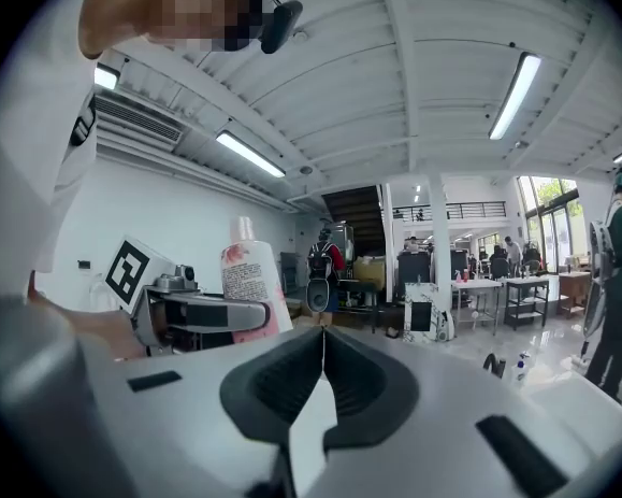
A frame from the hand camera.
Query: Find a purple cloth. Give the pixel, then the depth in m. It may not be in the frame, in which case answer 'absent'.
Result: absent
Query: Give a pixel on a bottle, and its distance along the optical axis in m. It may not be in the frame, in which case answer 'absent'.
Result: (251,279), 0.16 meters
